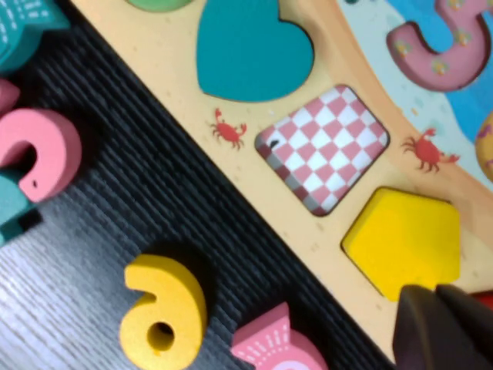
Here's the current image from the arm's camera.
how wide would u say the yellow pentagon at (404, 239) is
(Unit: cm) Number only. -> 3.5
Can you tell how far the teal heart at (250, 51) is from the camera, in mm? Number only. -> 136
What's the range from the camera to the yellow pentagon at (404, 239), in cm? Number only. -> 14.4
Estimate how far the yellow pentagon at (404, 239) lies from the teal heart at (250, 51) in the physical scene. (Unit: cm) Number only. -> 7.4
